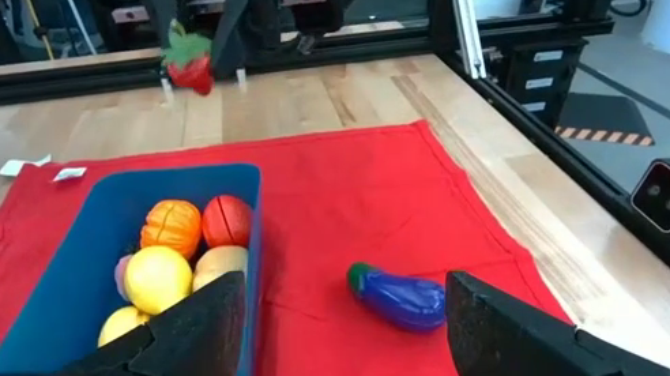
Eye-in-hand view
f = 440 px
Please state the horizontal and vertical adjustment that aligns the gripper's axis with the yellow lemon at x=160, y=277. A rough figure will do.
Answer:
The gripper should go 4 inches to the left and 3 inches down.
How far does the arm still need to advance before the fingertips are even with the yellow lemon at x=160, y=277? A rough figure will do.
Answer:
The yellow lemon at x=160, y=277: 6 inches.
